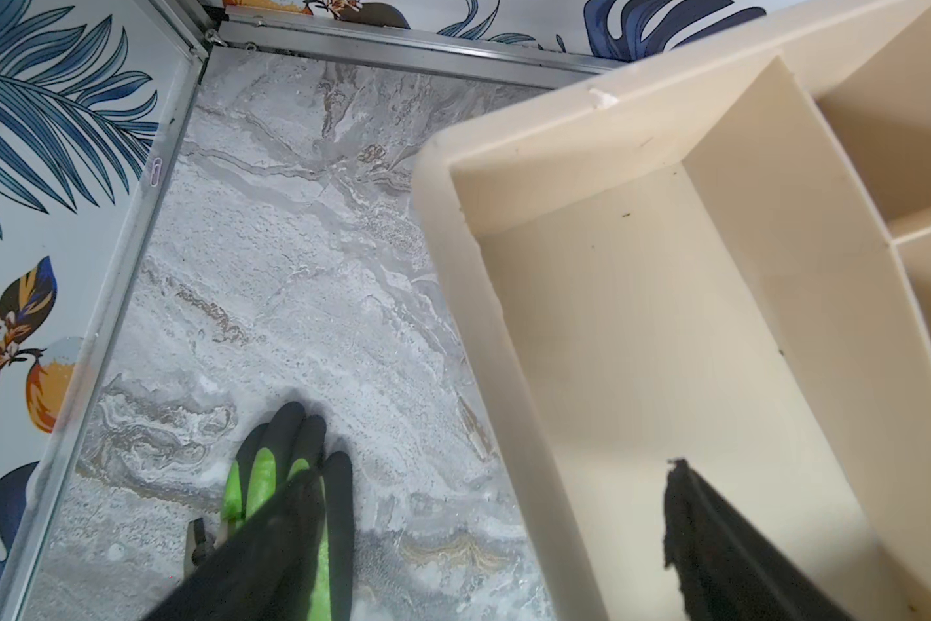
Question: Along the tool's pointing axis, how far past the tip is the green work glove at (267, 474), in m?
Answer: About 0.145 m along the axis.

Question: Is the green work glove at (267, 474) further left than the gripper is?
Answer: Yes

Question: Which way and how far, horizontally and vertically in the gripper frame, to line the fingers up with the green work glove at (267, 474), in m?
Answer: Go 0.162 m left and 0.185 m down.

